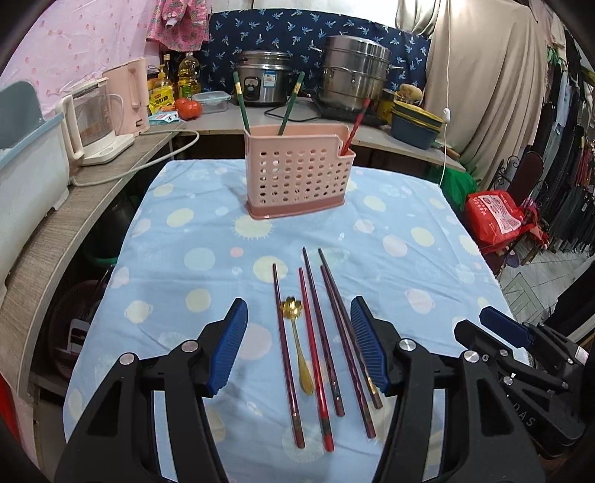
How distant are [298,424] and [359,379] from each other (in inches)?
3.30

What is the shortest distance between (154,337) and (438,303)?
1.309ft

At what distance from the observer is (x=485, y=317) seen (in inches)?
5.69

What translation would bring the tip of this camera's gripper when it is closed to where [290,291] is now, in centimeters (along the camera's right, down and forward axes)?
(-0.8, 3.1, 16.3)

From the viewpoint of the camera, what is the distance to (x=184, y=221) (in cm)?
36.8

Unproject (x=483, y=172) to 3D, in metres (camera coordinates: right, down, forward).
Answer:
(1.140, -0.417, 1.011)

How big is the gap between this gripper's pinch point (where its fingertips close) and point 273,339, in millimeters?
141

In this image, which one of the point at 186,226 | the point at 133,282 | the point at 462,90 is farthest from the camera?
the point at 462,90

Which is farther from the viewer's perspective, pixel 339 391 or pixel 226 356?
pixel 339 391

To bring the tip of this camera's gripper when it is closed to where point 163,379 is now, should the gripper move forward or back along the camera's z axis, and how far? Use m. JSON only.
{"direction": "back", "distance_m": 0.070}

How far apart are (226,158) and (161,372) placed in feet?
2.89

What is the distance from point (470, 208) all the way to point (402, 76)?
2.510 ft

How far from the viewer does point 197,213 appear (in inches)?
15.15

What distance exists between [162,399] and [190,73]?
1.12 metres

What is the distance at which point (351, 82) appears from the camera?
27.54 inches

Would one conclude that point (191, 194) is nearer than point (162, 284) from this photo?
No

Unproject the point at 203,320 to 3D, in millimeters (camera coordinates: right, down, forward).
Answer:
(-114, 96, 249)

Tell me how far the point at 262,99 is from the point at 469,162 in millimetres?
1268

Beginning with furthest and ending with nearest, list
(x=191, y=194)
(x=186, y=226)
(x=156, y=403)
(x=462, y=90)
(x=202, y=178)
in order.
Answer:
(x=462, y=90)
(x=202, y=178)
(x=191, y=194)
(x=186, y=226)
(x=156, y=403)

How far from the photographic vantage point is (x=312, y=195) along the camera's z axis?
0.39 meters

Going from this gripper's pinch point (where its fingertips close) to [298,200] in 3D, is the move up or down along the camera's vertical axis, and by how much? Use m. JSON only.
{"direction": "up", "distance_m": 0.104}

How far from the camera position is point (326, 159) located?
351 mm

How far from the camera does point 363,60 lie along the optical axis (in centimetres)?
62.8

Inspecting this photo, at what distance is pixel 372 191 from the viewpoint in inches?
19.47

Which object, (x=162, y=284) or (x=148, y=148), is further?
(x=148, y=148)

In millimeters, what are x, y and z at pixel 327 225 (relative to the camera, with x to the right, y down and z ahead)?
(51, -26, 393)

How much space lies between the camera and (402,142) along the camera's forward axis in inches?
30.18
